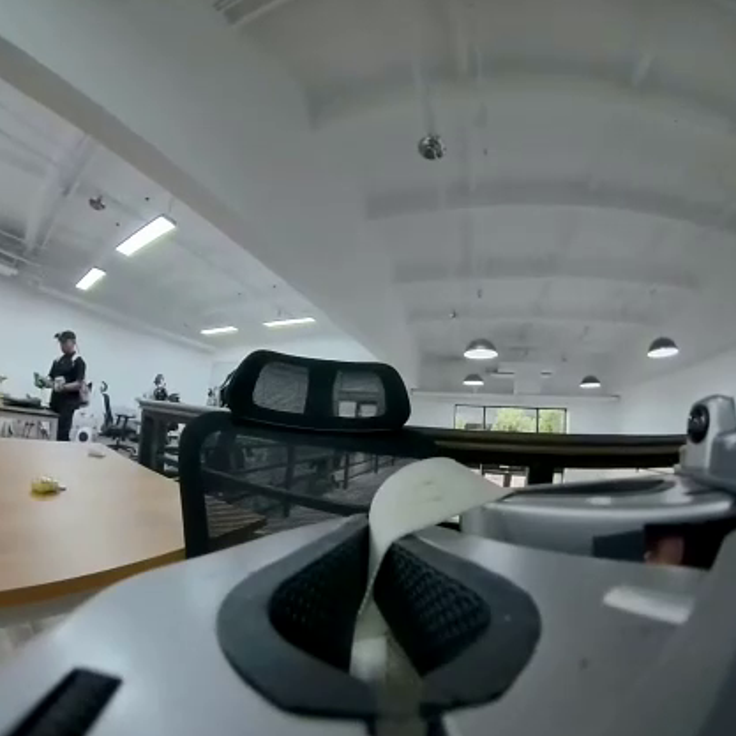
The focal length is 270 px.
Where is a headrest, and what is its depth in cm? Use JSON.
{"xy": [276, 389], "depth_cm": 52.8}
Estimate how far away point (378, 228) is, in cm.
319.4
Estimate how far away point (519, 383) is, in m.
5.787
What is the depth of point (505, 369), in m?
5.854
